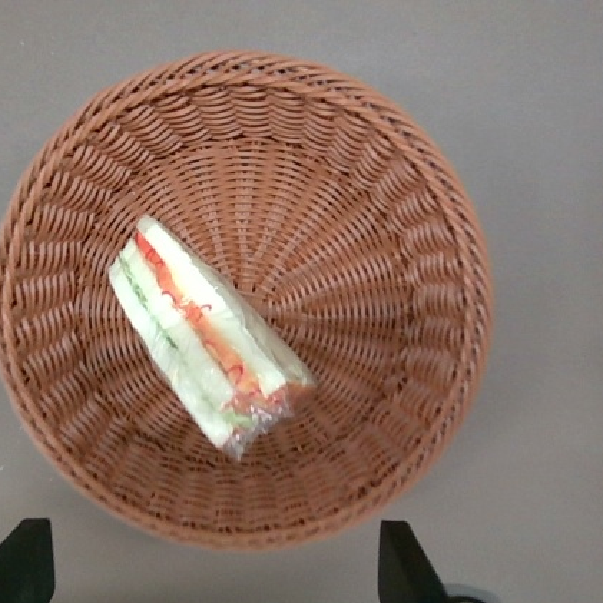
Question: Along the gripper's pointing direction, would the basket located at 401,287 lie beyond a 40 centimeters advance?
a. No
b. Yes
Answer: a.

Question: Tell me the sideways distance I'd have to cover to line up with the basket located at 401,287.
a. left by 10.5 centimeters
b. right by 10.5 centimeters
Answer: b.

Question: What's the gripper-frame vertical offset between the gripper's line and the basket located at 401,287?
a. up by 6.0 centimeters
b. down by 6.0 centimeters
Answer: a.

